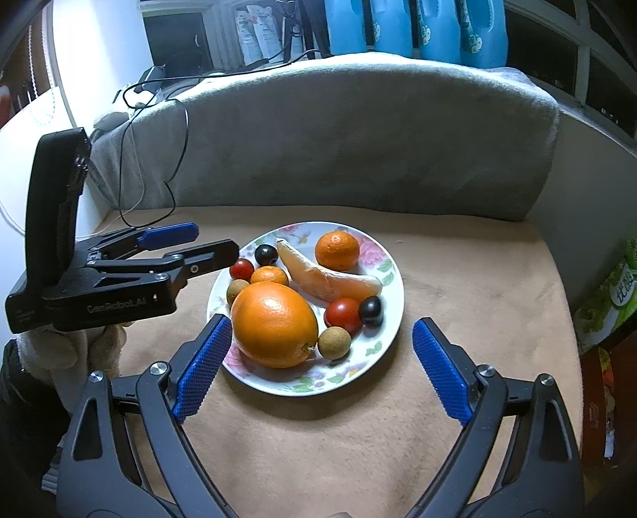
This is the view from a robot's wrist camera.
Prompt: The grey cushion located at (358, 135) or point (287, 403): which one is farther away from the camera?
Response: grey cushion located at (358, 135)

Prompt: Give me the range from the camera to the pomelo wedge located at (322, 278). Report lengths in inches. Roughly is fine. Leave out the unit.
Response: 8

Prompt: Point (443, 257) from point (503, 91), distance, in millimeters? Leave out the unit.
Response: 199

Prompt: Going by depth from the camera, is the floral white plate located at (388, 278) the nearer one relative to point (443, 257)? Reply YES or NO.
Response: YES

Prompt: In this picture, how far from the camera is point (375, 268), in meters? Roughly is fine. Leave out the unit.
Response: 0.23

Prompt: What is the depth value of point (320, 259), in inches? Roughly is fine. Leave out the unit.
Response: 9

